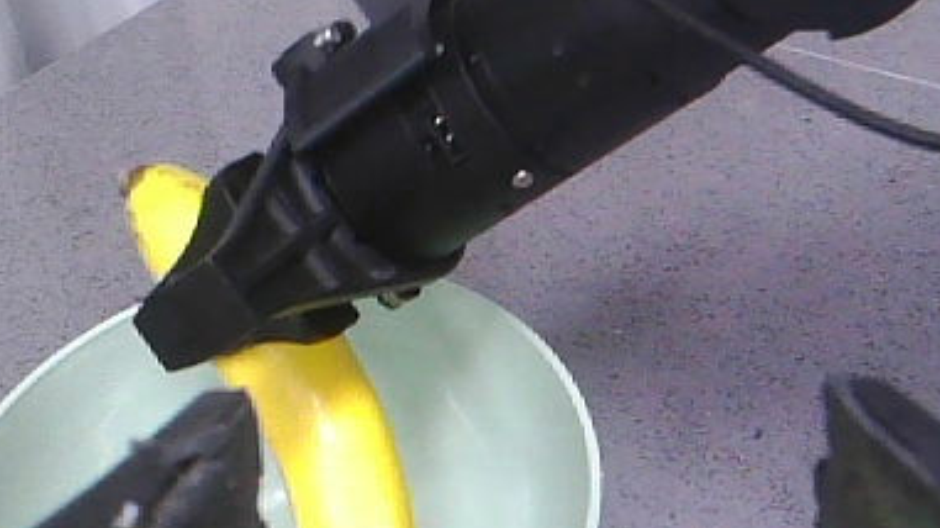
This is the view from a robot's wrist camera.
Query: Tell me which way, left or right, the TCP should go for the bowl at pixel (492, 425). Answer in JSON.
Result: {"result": "left"}
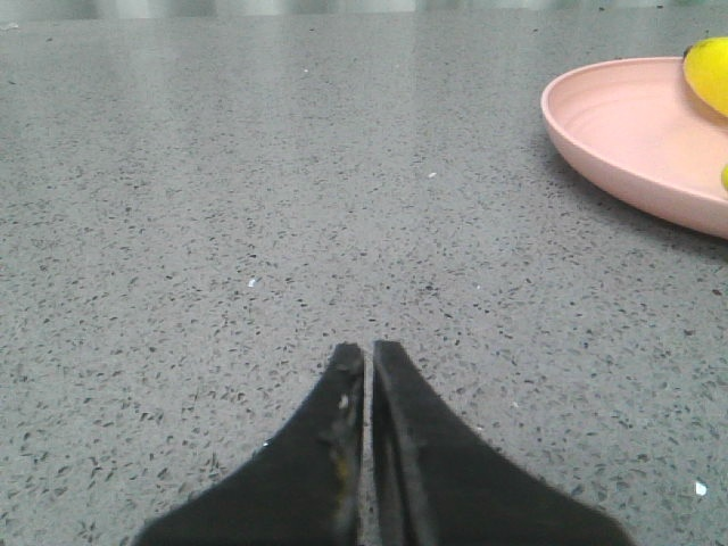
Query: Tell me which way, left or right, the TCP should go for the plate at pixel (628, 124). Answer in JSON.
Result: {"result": "right"}
